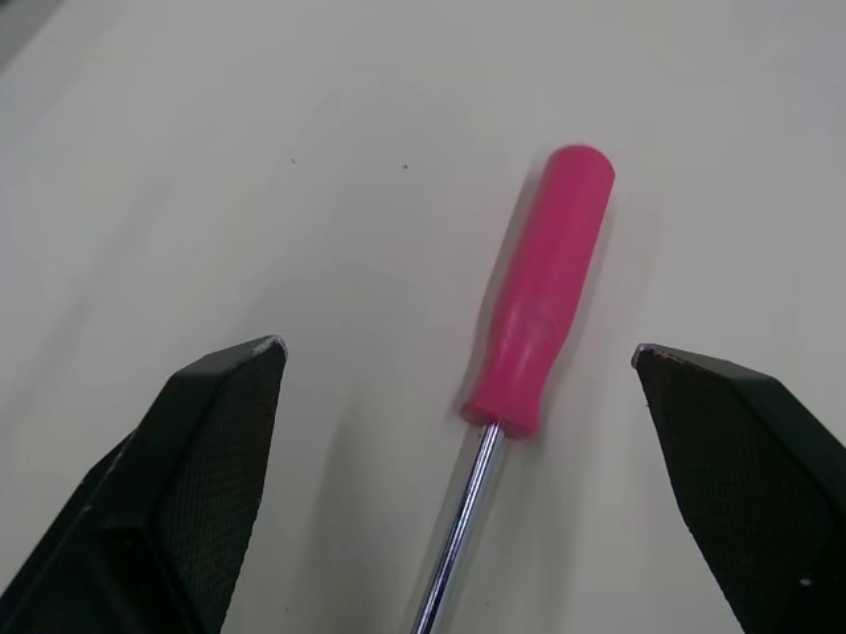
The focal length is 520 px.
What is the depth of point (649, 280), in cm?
15.9
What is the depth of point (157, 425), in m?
0.064
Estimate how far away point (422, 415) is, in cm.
13.7
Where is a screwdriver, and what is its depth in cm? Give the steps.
Position in the image: (538, 296)
Edge pixels: (476, 382), (539, 402)
Span in the image = sqrt((539 - 476)**2 + (402 - 382)**2) = 66 px
Actual span ~ 1.7 cm
Depth = focal length * actual span / span in the image = 520 * 1.7 / 66 = 13.4 cm
